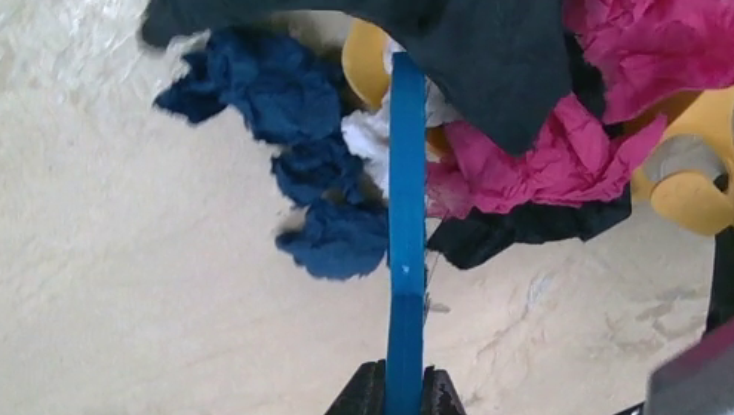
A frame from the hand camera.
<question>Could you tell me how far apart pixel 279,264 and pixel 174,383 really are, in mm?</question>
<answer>Approximately 105 mm.</answer>
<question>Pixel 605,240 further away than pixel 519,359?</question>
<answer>No.</answer>
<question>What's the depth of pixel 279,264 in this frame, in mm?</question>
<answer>Approximately 296 mm.</answer>
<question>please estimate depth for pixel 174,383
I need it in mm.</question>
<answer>Approximately 346 mm.</answer>
